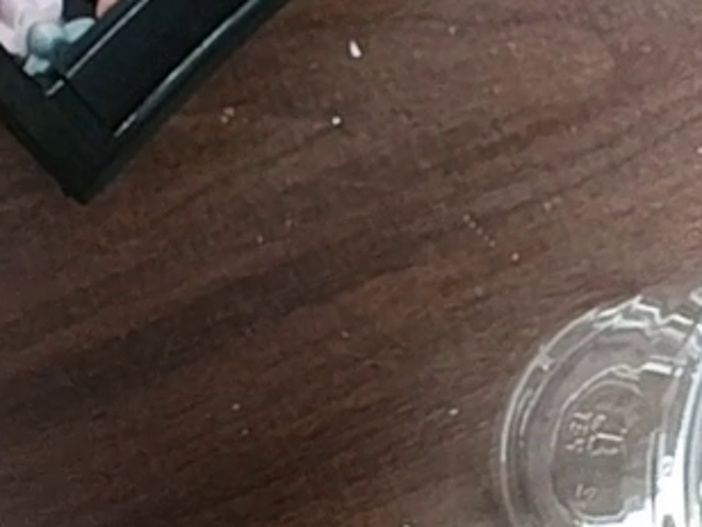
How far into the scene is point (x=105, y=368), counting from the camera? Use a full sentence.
Measured from the camera, point (x=105, y=368) is 7.1 in away.

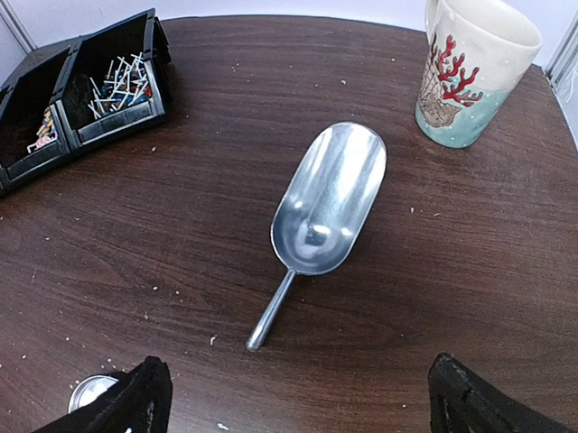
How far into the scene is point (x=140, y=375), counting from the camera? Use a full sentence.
Measured from the camera, point (x=140, y=375) is 3.0 in away.

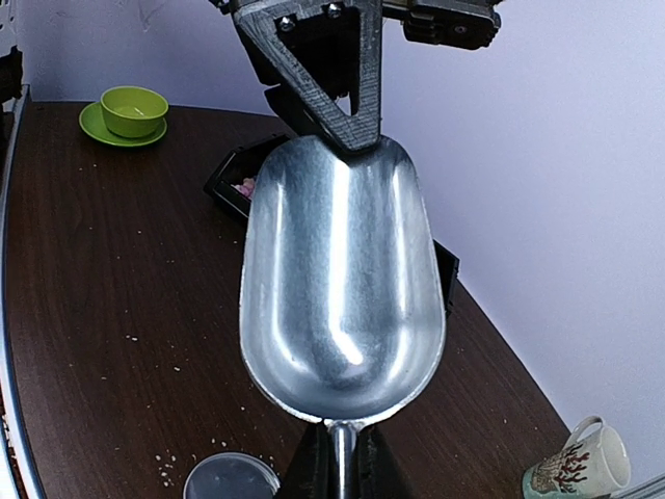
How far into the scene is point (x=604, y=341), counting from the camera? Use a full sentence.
Measured from the camera, point (x=604, y=341) is 19.2 in away.

